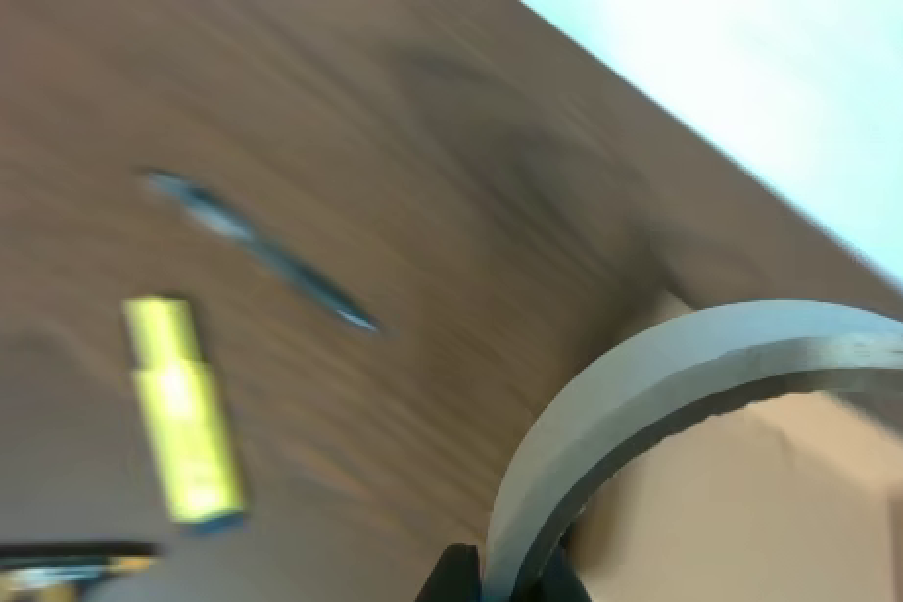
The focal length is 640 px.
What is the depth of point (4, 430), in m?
0.288
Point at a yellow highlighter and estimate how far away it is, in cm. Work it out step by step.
Location: (183, 410)
Edges: (151, 296), (214, 531)
Size in pixels = sqrt((214 - 151)^2 + (531 - 296)^2) = 243 px
Actual size: about 12.2 cm
Depth = focal length * actual size / size in pixels = 640 * 12.2 / 243 = 32.1 cm
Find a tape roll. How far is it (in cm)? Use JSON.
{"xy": [739, 353], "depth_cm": 7.5}
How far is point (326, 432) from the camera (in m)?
0.338
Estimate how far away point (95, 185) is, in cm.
32.2
